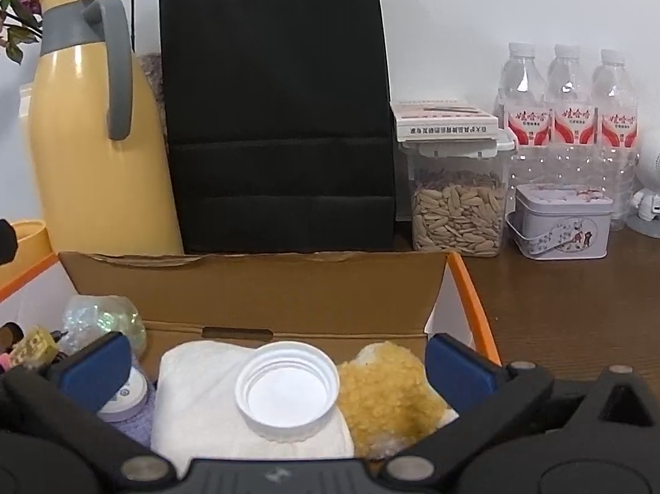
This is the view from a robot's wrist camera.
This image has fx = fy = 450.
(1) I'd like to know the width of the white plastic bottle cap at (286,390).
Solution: 3.9 centimetres
